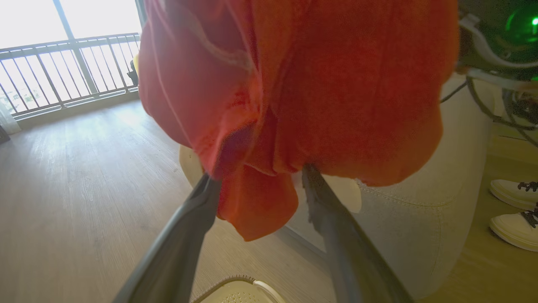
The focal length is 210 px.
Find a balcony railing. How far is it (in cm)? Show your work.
Pixel: (62, 73)
Edges: (65, 40), (74, 102)
Apparent size = sqrt((74 - 65)^2 + (102 - 40)^2) = 63 px
Real size ≈ 80.8 cm
Depth = focal length * real size / apparent size = 210 * 80.8 / 63 = 269.3 cm
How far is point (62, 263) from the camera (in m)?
0.689
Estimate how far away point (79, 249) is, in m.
0.737
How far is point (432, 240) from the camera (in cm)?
34.3
